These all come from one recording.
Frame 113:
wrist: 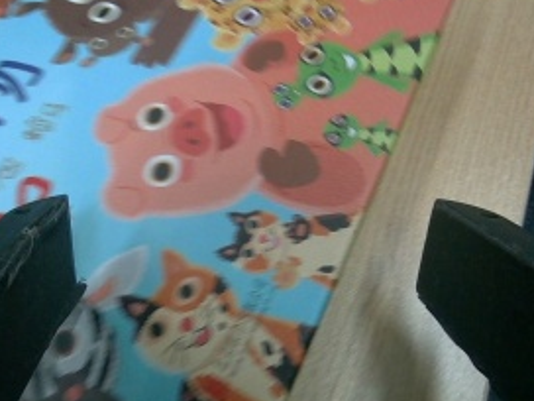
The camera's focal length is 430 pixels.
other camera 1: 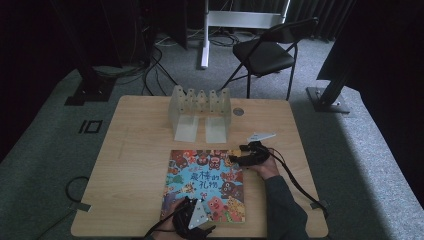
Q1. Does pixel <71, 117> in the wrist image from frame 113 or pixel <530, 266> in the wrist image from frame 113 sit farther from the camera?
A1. pixel <71, 117> in the wrist image from frame 113

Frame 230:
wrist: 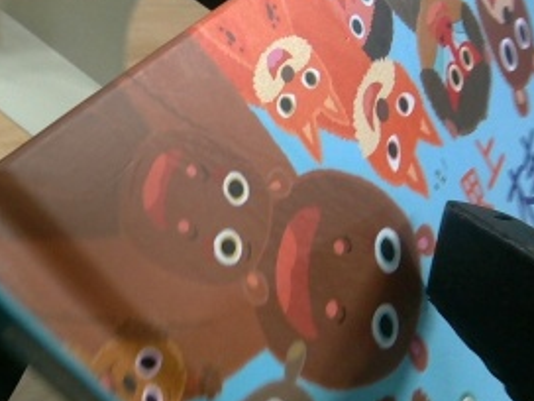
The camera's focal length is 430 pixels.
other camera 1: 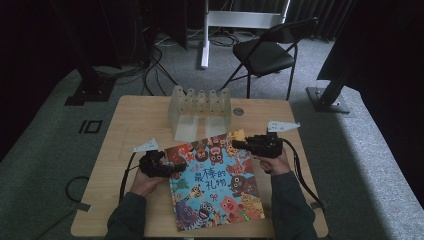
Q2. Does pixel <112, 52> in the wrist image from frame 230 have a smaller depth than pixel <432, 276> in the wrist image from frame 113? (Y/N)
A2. N.

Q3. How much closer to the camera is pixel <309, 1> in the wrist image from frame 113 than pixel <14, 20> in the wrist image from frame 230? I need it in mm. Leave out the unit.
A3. 116

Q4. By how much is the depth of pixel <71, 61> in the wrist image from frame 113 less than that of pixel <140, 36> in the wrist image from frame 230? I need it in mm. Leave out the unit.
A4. 234

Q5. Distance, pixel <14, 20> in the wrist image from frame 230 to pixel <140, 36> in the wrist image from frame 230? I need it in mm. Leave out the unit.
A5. 122

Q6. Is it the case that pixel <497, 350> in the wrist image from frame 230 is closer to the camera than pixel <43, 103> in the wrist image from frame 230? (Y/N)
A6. Y.

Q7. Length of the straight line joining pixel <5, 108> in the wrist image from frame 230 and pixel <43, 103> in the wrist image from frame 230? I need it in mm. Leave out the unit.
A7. 26

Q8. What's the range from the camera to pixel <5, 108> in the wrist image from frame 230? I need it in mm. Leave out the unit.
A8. 227

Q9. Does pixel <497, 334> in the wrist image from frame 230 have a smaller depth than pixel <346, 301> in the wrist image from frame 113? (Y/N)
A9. Y.

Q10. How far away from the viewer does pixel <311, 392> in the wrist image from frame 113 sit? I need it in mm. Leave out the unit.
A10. 115

